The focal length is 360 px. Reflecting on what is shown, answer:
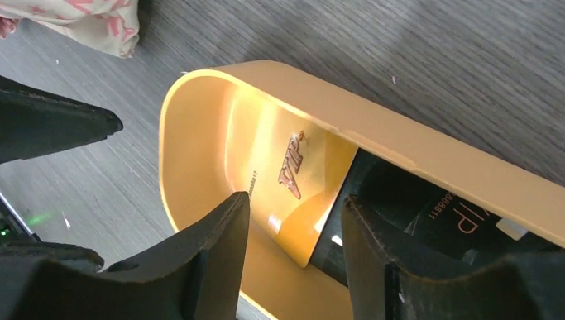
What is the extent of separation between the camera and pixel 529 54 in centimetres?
10.9

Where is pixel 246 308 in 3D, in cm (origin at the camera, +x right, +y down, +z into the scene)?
(-2.5, 10.3, 25.1)

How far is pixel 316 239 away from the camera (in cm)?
17.1

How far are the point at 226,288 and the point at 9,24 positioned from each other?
1.000ft

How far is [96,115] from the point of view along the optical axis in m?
0.178

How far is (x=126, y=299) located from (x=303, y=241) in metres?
0.135

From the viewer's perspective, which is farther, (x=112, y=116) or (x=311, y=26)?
(x=112, y=116)

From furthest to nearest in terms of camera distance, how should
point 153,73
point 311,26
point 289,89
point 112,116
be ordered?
point 153,73
point 112,116
point 311,26
point 289,89

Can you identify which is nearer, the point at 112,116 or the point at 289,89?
the point at 289,89

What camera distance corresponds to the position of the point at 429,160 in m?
0.102

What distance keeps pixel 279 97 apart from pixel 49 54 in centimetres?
26.4

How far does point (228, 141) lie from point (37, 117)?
0.089 metres

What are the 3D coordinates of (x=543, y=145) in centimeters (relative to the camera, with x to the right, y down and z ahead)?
(8.7, -0.5, 11.4)

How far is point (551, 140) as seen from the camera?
11.3cm

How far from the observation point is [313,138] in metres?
0.154

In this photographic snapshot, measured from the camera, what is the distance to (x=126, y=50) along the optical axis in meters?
0.205

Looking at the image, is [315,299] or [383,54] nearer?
[383,54]

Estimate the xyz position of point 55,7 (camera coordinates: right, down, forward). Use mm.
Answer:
(-104, -70, 167)

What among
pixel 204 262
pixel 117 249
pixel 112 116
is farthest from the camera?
pixel 117 249

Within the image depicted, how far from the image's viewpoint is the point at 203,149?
0.601 feet

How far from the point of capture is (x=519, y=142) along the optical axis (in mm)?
118

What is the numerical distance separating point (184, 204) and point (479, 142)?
0.450 ft

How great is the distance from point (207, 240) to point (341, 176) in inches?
2.85
